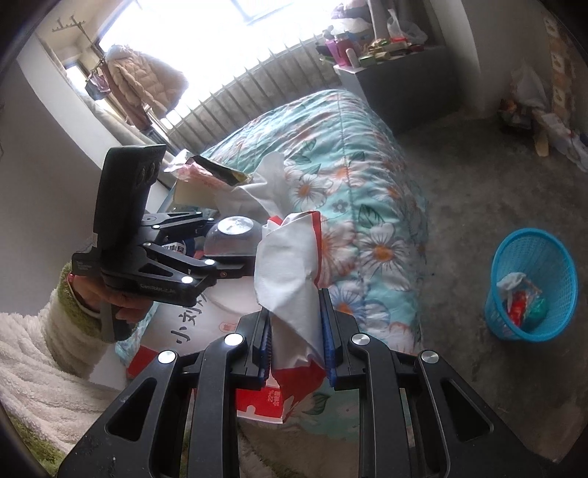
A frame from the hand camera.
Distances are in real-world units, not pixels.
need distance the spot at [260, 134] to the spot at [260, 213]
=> 25.8 cm
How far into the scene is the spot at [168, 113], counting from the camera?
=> 152.2 cm
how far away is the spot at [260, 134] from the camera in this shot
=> 44.8 cm
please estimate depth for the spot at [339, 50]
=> 81.8 cm
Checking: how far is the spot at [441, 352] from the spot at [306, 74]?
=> 237.4 cm
